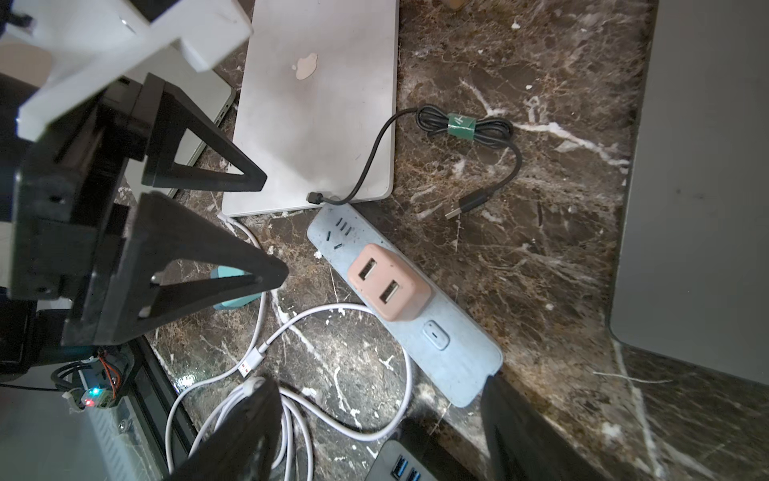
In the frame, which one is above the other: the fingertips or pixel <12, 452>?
The fingertips.
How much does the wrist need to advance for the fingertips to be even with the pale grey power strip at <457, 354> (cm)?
5.8
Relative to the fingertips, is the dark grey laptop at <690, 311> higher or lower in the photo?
Higher.
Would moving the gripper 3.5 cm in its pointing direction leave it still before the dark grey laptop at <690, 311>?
Yes.
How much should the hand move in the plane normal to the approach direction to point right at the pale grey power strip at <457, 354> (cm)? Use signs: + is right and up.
4.6, -4.8
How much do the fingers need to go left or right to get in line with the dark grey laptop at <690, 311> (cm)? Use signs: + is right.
16.0
